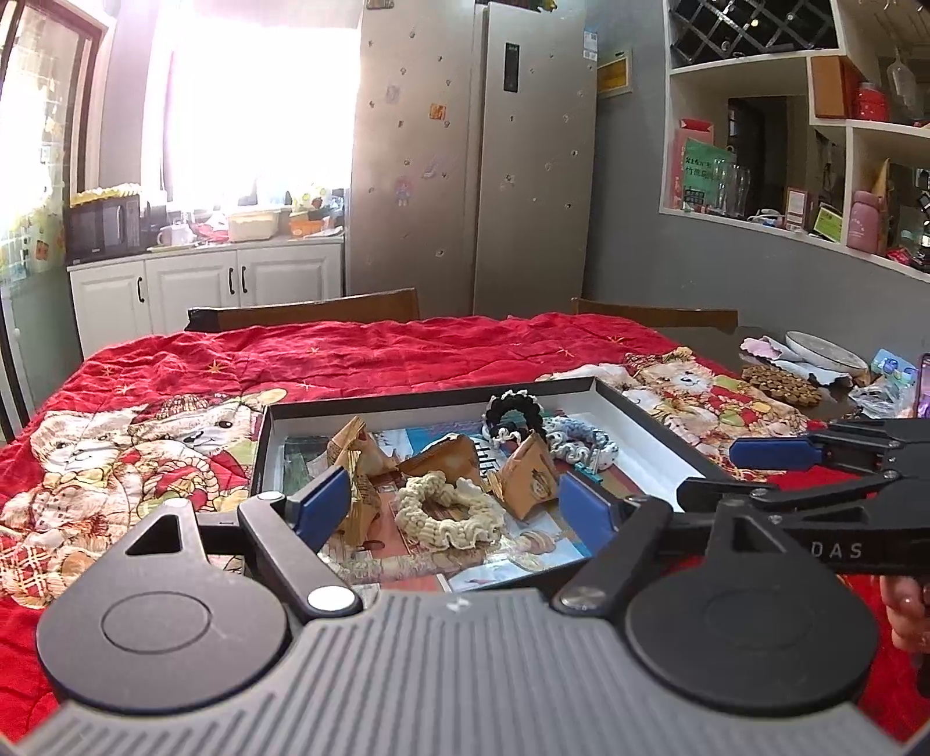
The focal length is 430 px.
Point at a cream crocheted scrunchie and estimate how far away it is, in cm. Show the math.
Location: (486, 518)
Endpoints: (399, 505), (503, 516)
Size in the image = sqrt((503 - 399)^2 + (516 - 505)^2) = 105 px
Real size: about 6.8 cm
Distance = focal length * real size / size in the image = 430 * 6.8 / 105 = 27.8 cm
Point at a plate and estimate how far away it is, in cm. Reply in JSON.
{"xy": [821, 353], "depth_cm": 66.6}
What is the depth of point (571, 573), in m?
0.199
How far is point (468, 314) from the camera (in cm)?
157.4
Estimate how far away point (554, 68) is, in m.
1.312
